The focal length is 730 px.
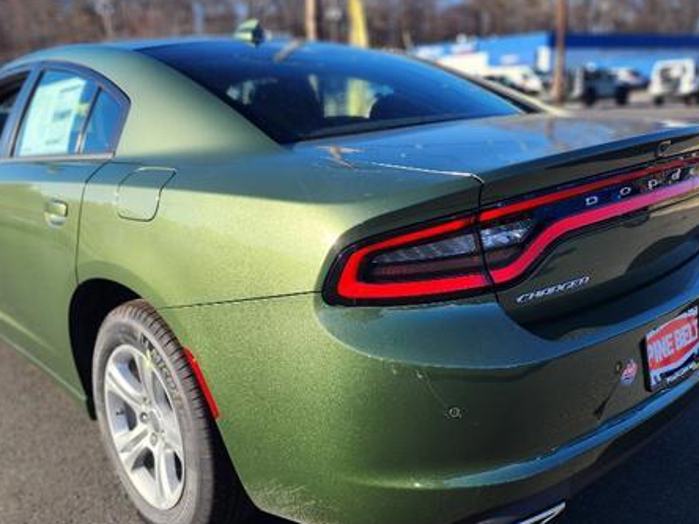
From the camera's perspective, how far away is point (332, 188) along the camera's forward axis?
1779 mm

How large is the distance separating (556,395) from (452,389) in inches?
10.9

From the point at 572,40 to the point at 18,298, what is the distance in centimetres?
6006

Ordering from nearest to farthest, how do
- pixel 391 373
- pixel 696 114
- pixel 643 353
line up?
1. pixel 391 373
2. pixel 643 353
3. pixel 696 114

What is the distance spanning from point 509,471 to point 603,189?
771 mm

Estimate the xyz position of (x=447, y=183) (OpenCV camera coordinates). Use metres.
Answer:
(0.23, -0.18, 1.70)

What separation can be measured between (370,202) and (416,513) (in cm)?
75

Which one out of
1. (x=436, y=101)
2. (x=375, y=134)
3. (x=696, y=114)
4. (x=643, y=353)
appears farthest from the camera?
(x=696, y=114)

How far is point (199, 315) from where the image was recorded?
1930 mm

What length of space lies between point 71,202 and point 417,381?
1452 mm

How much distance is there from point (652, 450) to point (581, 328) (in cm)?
116

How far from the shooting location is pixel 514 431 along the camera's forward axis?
5.59 ft

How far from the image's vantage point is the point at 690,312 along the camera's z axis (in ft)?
7.06

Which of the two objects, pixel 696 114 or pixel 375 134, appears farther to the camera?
pixel 696 114

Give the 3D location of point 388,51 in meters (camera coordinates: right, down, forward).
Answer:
(0.19, -1.04, 3.59)

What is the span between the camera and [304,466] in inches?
71.1

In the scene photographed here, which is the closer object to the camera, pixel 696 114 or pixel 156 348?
pixel 156 348

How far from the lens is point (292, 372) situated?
1.74m

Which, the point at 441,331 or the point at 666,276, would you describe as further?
the point at 666,276

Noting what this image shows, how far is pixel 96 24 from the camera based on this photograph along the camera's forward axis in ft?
187

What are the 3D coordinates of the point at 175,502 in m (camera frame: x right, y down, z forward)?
(-0.54, 0.75, 2.23)

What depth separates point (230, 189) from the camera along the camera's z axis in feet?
6.38

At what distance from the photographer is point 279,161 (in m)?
2.04
